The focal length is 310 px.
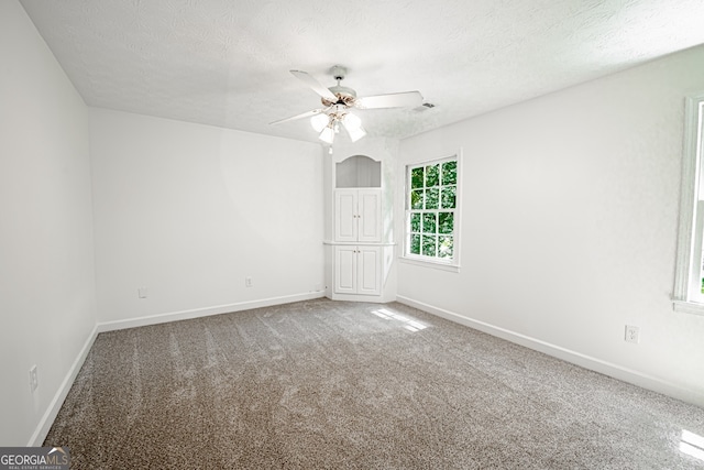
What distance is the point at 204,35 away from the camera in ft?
6.74

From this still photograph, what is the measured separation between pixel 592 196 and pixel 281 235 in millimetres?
3726

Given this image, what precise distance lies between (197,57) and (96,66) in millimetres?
901

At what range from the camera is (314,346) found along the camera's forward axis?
316cm

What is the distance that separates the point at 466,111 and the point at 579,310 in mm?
2276

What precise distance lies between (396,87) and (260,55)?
1213mm

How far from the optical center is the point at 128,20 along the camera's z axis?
75.2 inches

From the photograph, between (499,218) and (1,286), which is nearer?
(1,286)

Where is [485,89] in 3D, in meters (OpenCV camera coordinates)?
(1.23, -1.34, 2.89)

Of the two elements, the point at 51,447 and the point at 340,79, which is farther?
the point at 340,79

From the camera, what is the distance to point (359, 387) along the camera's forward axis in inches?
93.7

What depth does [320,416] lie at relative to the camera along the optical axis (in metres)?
2.04

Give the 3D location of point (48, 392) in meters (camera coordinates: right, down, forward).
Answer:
(-1.91, 0.99, 1.98)

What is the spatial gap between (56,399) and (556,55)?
165 inches

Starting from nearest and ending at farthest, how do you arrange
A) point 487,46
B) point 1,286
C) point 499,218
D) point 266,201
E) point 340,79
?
1. point 1,286
2. point 487,46
3. point 340,79
4. point 499,218
5. point 266,201

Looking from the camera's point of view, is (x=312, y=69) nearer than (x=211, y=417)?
No

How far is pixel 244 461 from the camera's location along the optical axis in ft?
5.41

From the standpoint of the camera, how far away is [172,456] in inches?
66.1

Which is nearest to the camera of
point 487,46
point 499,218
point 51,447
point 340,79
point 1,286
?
point 1,286

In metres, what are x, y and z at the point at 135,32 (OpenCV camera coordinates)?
(-1.40, -1.31, 2.03)

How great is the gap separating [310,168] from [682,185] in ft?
13.4

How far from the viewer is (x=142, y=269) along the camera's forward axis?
3744mm

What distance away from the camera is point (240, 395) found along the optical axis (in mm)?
2273
